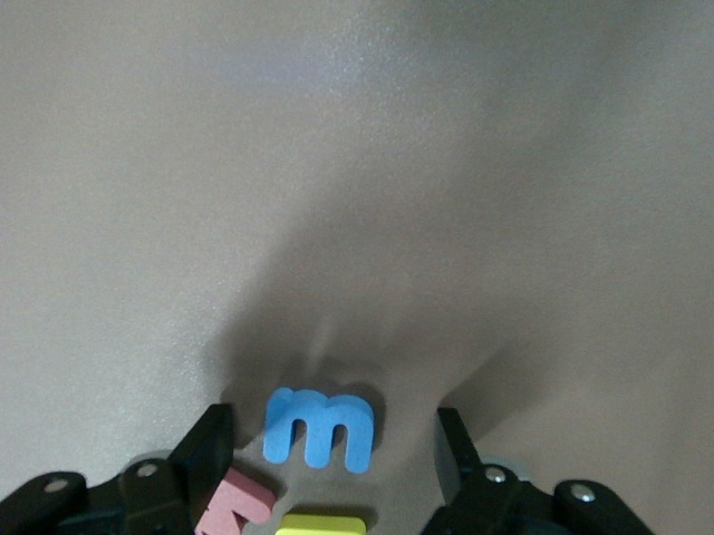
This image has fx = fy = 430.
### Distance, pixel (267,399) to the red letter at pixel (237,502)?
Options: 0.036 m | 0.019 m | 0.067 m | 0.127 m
0.036 m

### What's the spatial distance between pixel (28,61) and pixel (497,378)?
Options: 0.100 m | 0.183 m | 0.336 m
0.183 m

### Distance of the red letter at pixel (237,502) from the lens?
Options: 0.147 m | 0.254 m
0.147 m

